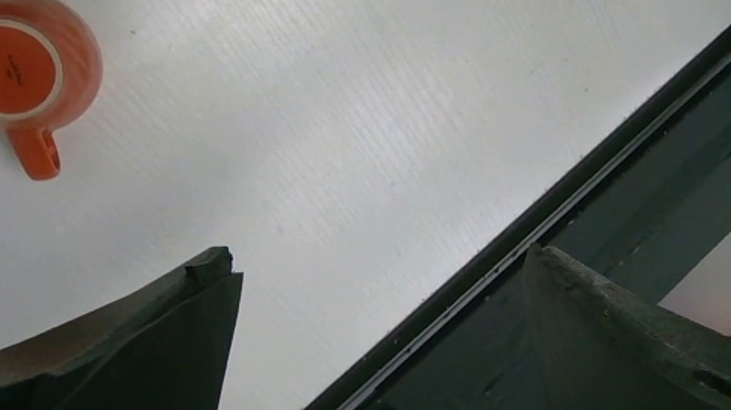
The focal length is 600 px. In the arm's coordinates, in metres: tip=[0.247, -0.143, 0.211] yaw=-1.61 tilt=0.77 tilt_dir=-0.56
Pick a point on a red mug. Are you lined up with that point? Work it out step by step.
Red mug: pixel (15, 56)
Where the gripper would land, going straight down: (231, 145)
Offset right in the picture ≈ -0.089 m
Offset up in the picture ≈ 0.049 m
Picture right, in the arm's axes = (cos(yaw), sin(yaw)) = (cos(-1.61), sin(-1.61)) = (-0.039, -0.999)
Picture up, in the arm's axes = (-sin(yaw), cos(yaw)) = (0.999, -0.039)
Move = offset right * picture right + offset up * picture up = -0.089 * (-0.039, -0.999) + 0.049 * (0.999, -0.039) = (0.052, 0.087) m
Goal = tip + move = (0.247, -0.143) + (0.052, 0.087) = (0.299, -0.056) m
Length of the move = sqrt(0.052^2 + 0.087^2) = 0.101 m
Lined up (within 0.02 m)? 0.101 >= 0.02, so no
